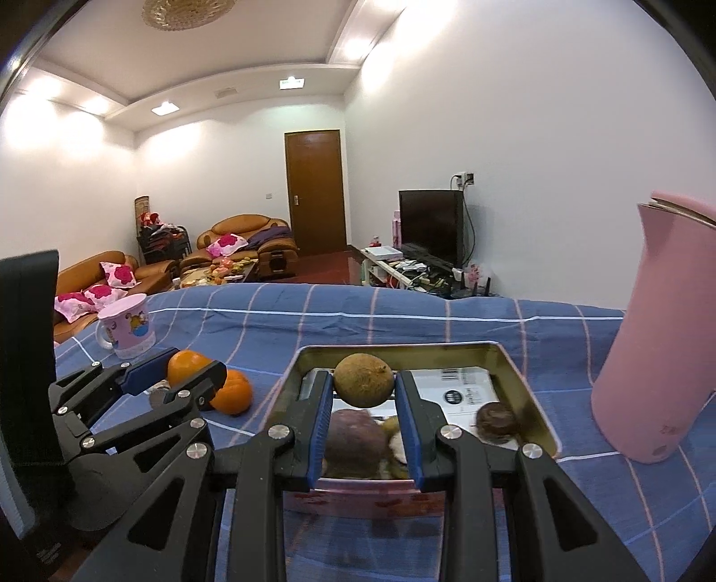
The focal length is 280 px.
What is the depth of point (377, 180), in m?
2.90
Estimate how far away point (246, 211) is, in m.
3.84
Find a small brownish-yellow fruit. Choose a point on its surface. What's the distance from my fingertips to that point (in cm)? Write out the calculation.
Where the fingertips would meet: pixel (363, 384), depth ~ 12.9 cm
Small brownish-yellow fruit: pixel (361, 376), depth ~ 11.3 cm
Ahead = object depth - fingertip depth = 11.3 - 12.9 = -1.6 cm
Right of the fingertips ~ -0.1 cm
Down from the fingertips ~ -0.8 cm
Straight-line distance = sqrt(ahead**2 + right**2 + down**2) = sqrt((-1.6)**2 + (-0.1)**2 + (-0.8)**2) = 1.8 cm
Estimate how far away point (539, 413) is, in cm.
15.6
